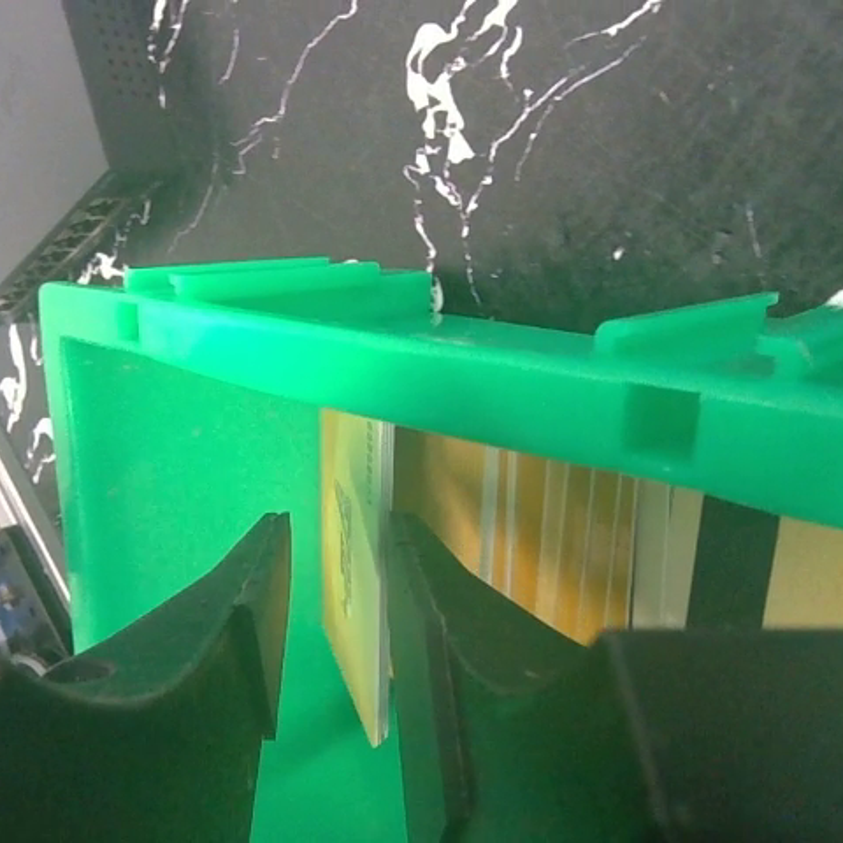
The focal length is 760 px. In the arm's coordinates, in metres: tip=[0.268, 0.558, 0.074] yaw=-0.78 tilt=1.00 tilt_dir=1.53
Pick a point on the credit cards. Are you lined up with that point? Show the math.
Credit cards: pixel (533, 527)
Going straight down, the gripper lands at: (427, 483)
Error right in the picture ≈ 0.026 m
Error up in the picture ≈ -0.005 m
Picture right, in the arm's axes = (cos(yaw), sin(yaw)) = (cos(-0.78), sin(-0.78)) = (0.711, -0.703)
Picture up, in the arm's axes = (-sin(yaw), cos(yaw)) = (0.703, 0.711)
Move = error right × picture right + error up × picture up = 0.026 × (0.711, -0.703) + (-0.005) × (0.703, 0.711) = (0.015, -0.022) m
Goal = tip + move = (0.268, 0.558) + (0.015, -0.022) = (0.283, 0.536) m
Length of the move = √(0.015² + (-0.022)²) = 0.027 m
Lined up (within 0.02 m)? 0.027 ≥ 0.02, so no
